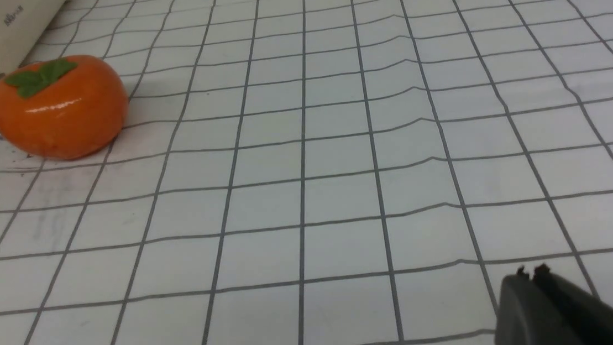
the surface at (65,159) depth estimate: 0.382 m
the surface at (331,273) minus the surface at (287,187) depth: -0.055 m
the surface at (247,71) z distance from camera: 0.433 m
